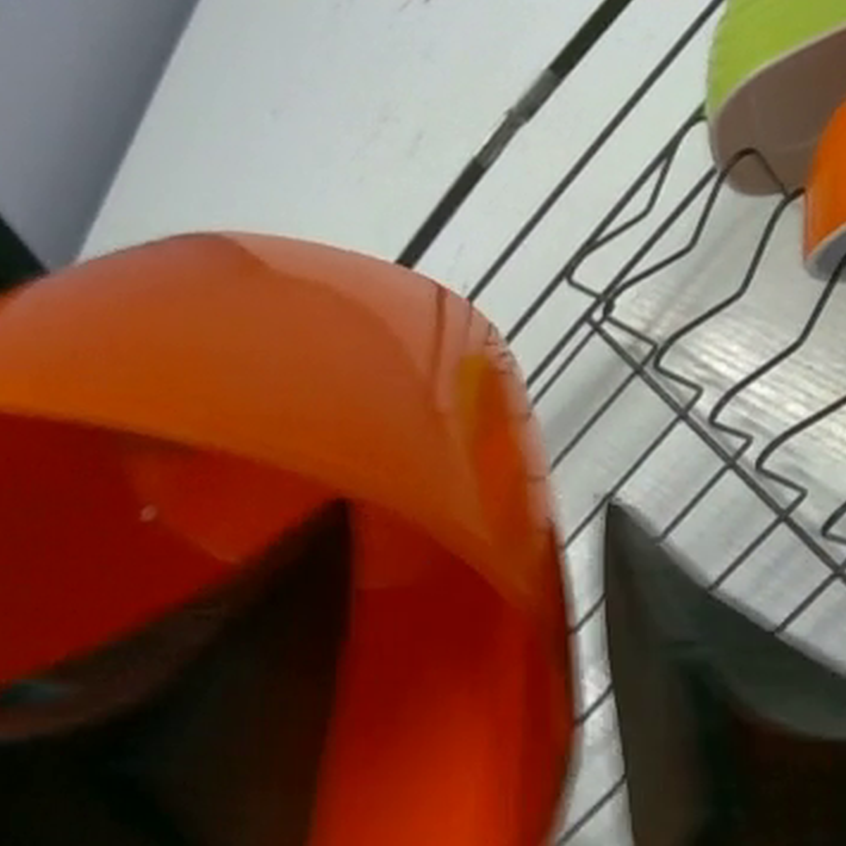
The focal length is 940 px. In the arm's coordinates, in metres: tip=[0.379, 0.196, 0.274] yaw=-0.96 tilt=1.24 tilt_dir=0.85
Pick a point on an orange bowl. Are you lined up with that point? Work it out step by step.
Orange bowl: pixel (67, 458)
Spot straight below the gripper: (473, 523)
Offset right in the image ≈ -0.072 m
Offset up in the image ≈ 0.014 m
Image right, in the arm's axes = (cos(yaw), sin(yaw)) = (cos(-0.96), sin(-0.96)) = (0.574, -0.819)
Image up, in the arm's axes = (-sin(yaw), cos(yaw)) = (0.819, 0.574)
Move = offset right × image right + offset up × image up = -0.072 × (0.574, -0.819) + 0.014 × (0.819, 0.574) = (-0.030, 0.067) m
Goal = tip + move = (0.379, 0.196) + (-0.030, 0.067) = (0.349, 0.263) m
Length of the move = √((-0.030)² + 0.067²) = 0.073 m
Lined up (within 0.02 m)? 0.073 ≥ 0.02, so no
